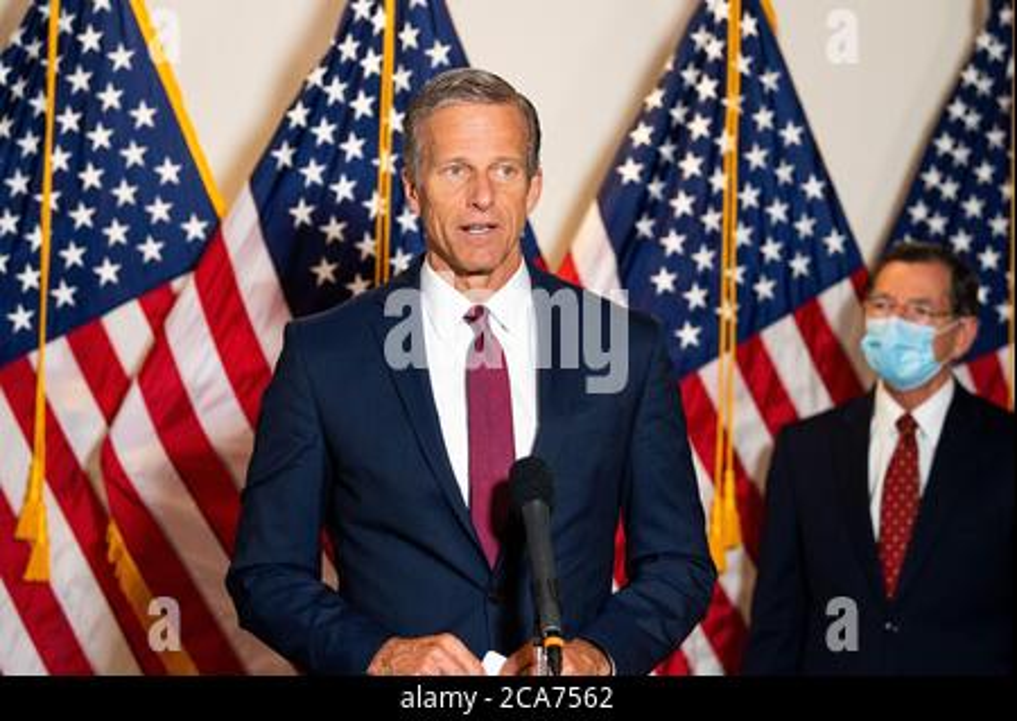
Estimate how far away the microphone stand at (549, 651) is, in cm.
167.8
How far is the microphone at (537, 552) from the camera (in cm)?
179.2
